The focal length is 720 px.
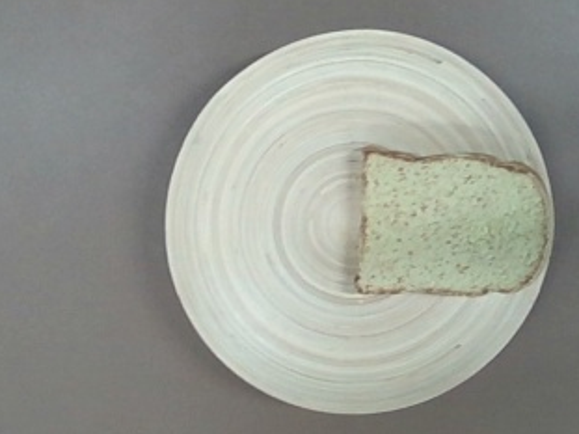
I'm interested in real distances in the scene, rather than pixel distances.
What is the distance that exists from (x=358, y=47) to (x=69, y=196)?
0.872 feet

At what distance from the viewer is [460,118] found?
569 millimetres

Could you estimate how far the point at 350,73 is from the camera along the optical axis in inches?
22.16

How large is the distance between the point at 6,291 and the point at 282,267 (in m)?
0.236

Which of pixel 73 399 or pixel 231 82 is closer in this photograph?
pixel 231 82

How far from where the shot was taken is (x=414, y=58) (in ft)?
1.831

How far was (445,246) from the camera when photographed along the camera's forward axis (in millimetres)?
569

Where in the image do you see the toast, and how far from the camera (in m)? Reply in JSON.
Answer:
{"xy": [451, 224], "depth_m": 0.567}

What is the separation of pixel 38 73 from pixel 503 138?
37.8cm

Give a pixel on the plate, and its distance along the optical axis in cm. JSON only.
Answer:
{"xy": [276, 224], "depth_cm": 58.8}

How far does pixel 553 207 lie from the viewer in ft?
2.028

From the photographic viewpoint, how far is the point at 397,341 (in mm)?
598

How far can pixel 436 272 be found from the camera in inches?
22.56

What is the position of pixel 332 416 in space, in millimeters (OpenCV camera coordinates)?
(37, 174, 635)

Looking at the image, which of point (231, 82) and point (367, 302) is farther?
point (367, 302)

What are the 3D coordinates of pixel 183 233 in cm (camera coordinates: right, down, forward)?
(-8.4, 1.3, 56.8)

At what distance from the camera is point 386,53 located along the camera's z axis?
0.558m

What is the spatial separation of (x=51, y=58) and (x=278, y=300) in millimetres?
271
